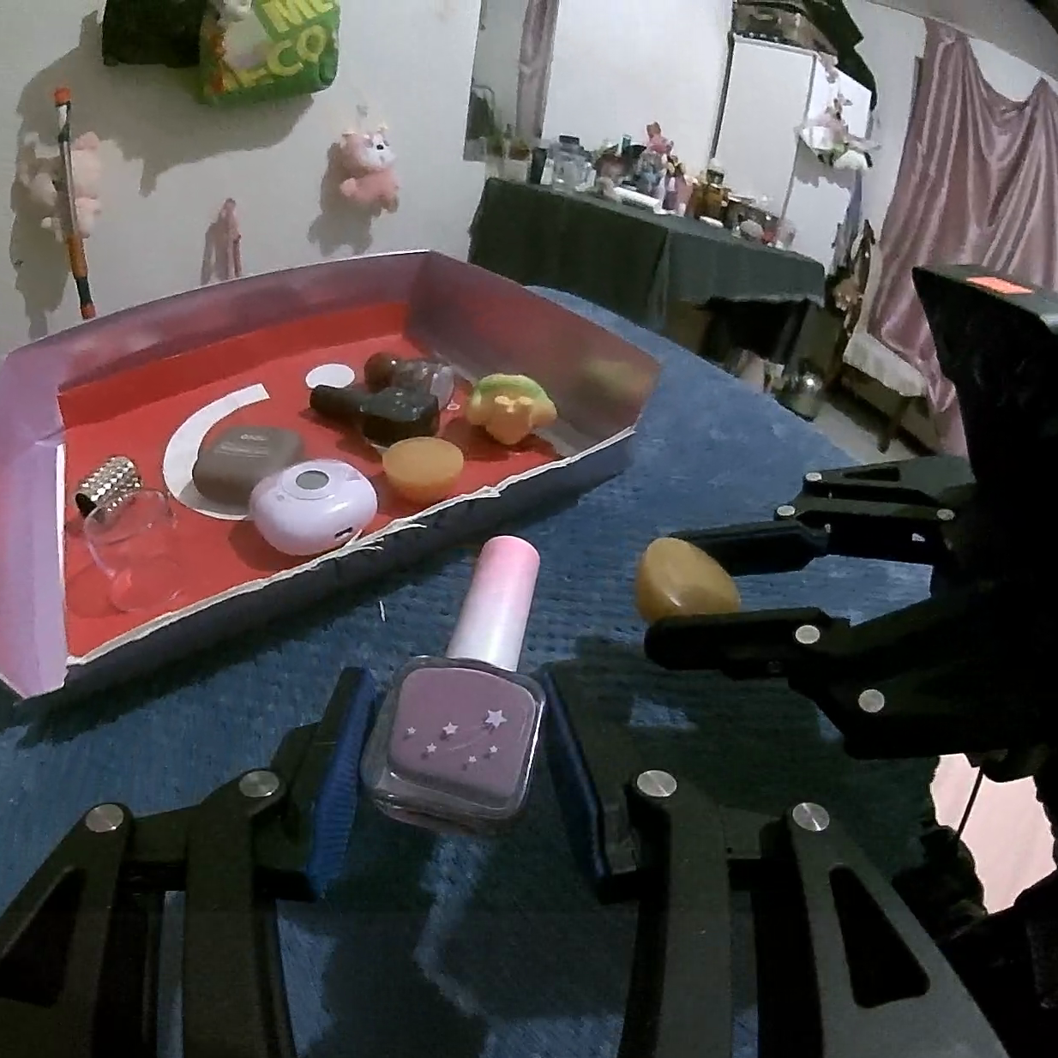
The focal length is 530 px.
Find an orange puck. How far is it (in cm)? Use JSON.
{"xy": [423, 468], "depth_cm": 24.1}
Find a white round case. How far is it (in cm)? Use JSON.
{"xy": [314, 507], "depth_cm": 20.3}
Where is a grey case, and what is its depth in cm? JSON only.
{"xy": [249, 459], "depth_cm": 23.3}
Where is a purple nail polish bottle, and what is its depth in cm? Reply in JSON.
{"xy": [459, 747], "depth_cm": 10.0}
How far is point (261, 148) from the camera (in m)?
0.952
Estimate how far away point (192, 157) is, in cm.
87.0
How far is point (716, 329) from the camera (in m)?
1.929
